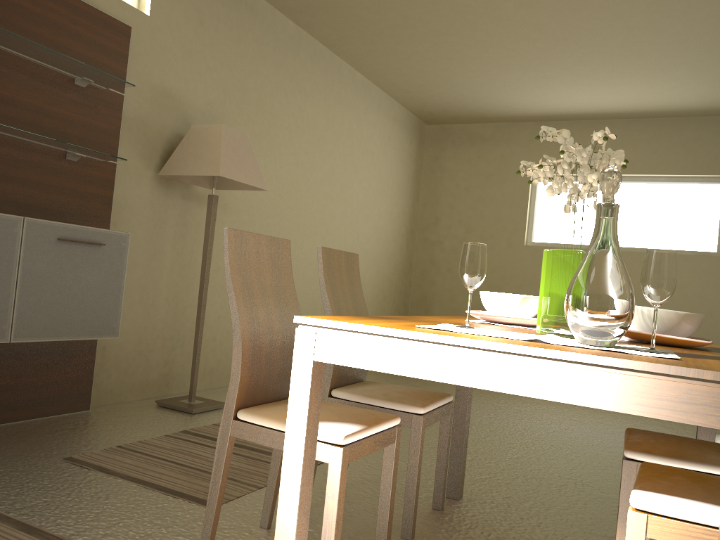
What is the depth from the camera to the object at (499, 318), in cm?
224.7
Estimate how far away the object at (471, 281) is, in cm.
170.1
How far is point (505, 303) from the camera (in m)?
2.20
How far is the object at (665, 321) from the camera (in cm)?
194.4
